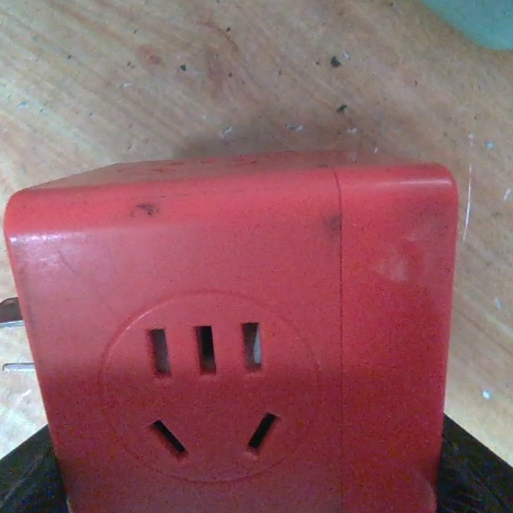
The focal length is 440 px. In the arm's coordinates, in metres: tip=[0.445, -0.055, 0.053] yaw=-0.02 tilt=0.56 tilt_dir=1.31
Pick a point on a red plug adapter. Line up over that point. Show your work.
Red plug adapter: at (222, 348)
Going straight down, the gripper lands at: (255, 417)
Gap right in the picture ≈ -0.009 m
Gap up in the picture ≈ 0.018 m
Picture right, in the arm's axes = (cos(yaw), sin(yaw)) = (cos(-0.02), sin(-0.02)) = (1.000, -0.020)
Picture up, in the arm's axes = (-sin(yaw), cos(yaw)) = (0.020, 1.000)
Move = gap right × picture right + gap up × picture up = -0.009 × (1.000, -0.020) + 0.018 × (0.020, 1.000) = (-0.009, 0.018) m
Target = tip + move = (0.445, -0.055) + (-0.009, 0.018) = (0.436, -0.037) m
Distance to move = √((-0.009)² + 0.018²) = 0.02012 m
Lined up to begin with (within 0.02 m)? 0.02012 ≥ 0.02, so no
